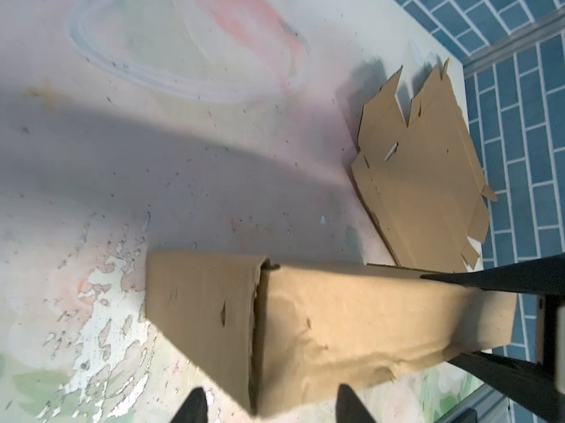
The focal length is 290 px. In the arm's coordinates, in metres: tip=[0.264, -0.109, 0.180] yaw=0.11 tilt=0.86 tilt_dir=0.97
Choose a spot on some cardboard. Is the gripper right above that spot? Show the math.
Cardboard: at (286, 330)
Spot straight below the gripper: (255, 393)
Gap right in the picture: about 0.010 m
Gap up in the picture: about 0.019 m
Picture right, in the arm's axes = (cos(yaw), sin(yaw)) = (cos(0.11), sin(0.11)) = (0.994, 0.110)
Picture up, in the arm's axes = (-sin(yaw), cos(yaw)) = (-0.110, 0.994)
Move = gap right * picture right + gap up * picture up = 0.010 * (0.994, 0.110) + 0.019 * (-0.110, 0.994) = (0.008, 0.020) m
New position = tip + move = (0.264, -0.109) + (0.008, 0.020) = (0.272, -0.089) m
Length of the move = sqrt(0.008^2 + 0.020^2) = 0.022 m
Lined up (within 0.02 m)? 0.022 >= 0.02, so no
